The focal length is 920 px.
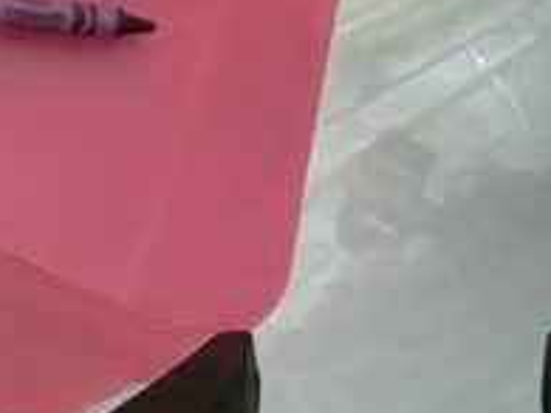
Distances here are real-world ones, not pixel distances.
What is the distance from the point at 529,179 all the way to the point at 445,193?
0.04 meters

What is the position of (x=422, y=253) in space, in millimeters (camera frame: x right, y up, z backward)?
(45, -14, -275)

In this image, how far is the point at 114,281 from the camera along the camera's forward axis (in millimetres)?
213

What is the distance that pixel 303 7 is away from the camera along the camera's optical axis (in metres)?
0.22

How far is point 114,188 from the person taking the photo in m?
0.23

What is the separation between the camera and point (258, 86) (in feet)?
0.71

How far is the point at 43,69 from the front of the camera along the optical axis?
0.766 feet

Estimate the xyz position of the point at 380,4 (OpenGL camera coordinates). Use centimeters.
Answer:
(3.8, 7.3, -32.9)

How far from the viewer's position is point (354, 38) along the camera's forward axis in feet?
1.02

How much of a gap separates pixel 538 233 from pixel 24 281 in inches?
8.54

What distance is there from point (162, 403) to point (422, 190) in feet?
0.70

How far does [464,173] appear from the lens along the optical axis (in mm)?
305

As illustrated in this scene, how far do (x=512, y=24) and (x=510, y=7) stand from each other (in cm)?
1.1

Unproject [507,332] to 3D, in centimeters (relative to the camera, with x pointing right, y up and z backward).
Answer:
(7.1, -3.8, -27.7)

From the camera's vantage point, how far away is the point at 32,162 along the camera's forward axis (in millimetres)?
218

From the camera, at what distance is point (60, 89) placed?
0.23 metres

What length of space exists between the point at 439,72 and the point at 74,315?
0.22 meters

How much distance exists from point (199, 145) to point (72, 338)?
0.10 meters
